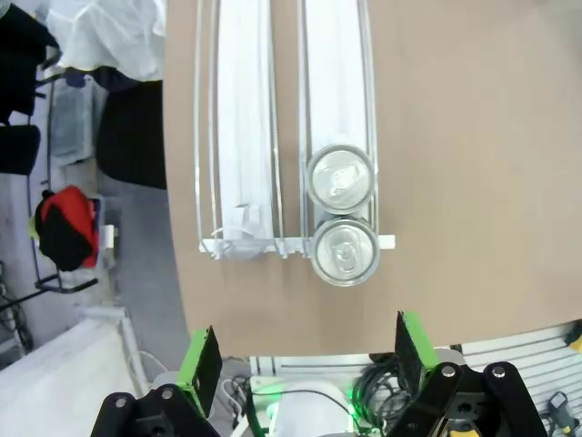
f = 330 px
<question>How far away does the surface at (78, 400) sit from the point where this was shot?</question>
<answer>I'd say 43.2 inches.</answer>
<question>Depth estimate for the surface at (169, 92), please.</question>
<answer>The surface at (169, 92) sits about 15.3 inches away.</answer>
<question>Distance from the surface at (135, 256) to the surface at (110, 422)?</question>
<answer>roughly 60.4 inches</answer>
<question>With the surface at (562, 117) as zero, what's the depth of the surface at (135, 256)?</question>
<answer>The surface at (135, 256) sits 43.2 inches further back.</answer>
